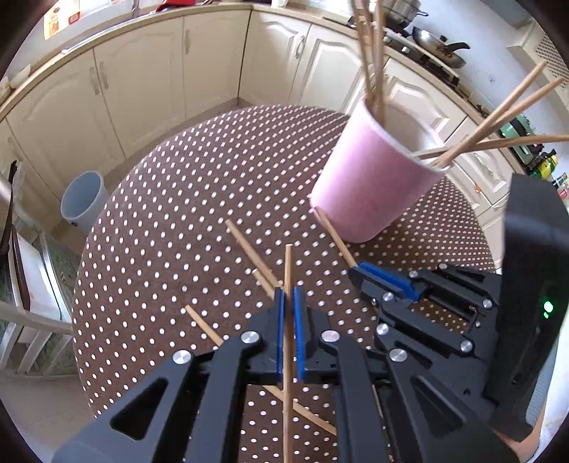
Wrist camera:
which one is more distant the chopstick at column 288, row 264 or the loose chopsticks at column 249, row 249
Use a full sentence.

Between the chopstick at column 288, row 264 and the loose chopsticks at column 249, row 249, the more distant from the lens is the loose chopsticks.

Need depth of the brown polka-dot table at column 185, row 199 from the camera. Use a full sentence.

Seen from the camera, the brown polka-dot table at column 185, row 199 lies at a depth of 0.180 meters.

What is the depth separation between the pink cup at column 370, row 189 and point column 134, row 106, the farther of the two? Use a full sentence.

The difference in camera distance, point column 134, row 106 minus the pink cup at column 370, row 189, is 0.562 meters.

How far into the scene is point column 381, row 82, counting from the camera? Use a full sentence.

Along the camera's viewing axis, point column 381, row 82 is 0.113 meters out.

